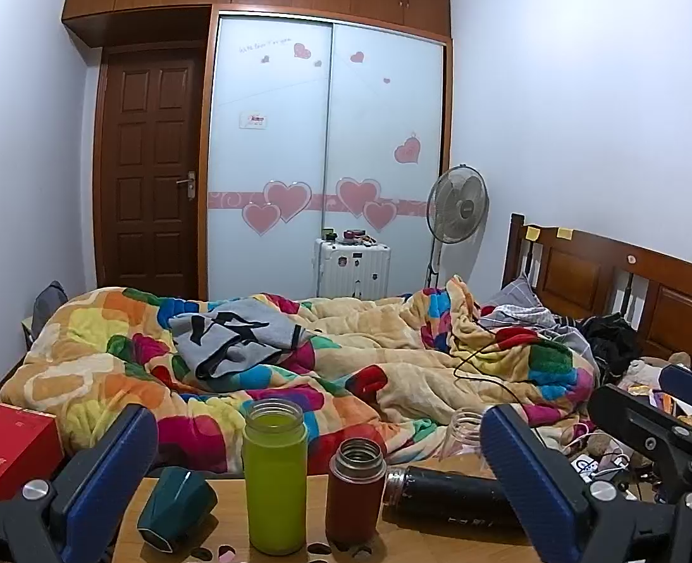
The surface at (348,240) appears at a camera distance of 6.6 feet.
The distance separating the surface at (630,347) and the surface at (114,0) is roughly 9.7 feet.
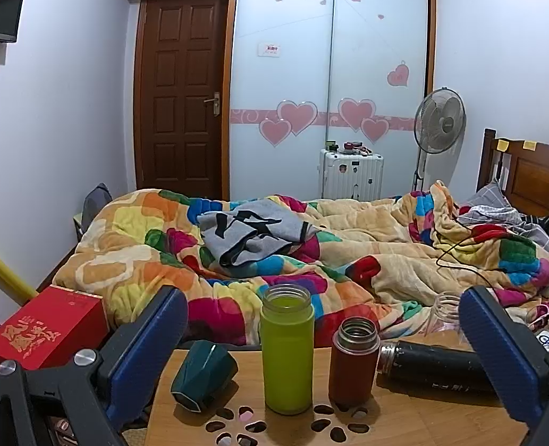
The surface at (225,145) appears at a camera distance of 7.2 feet.
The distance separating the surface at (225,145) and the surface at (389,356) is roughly 6.6 feet.
